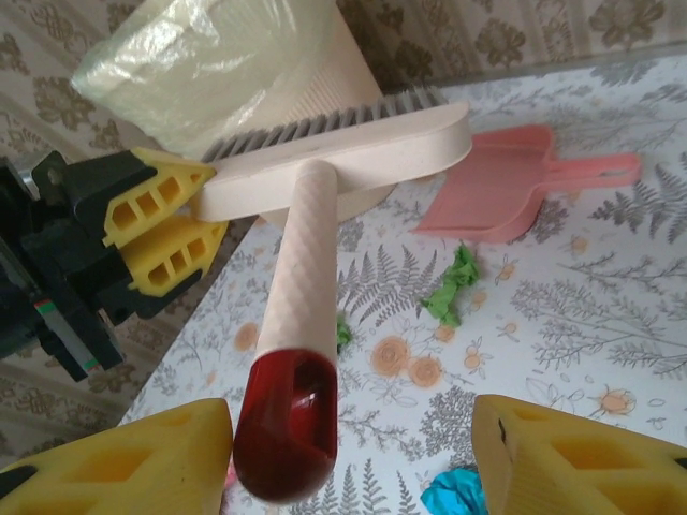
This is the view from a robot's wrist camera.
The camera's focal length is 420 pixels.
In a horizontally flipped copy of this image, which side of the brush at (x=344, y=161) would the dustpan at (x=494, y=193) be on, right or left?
Left
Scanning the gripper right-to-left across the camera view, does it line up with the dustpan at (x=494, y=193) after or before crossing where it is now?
Before
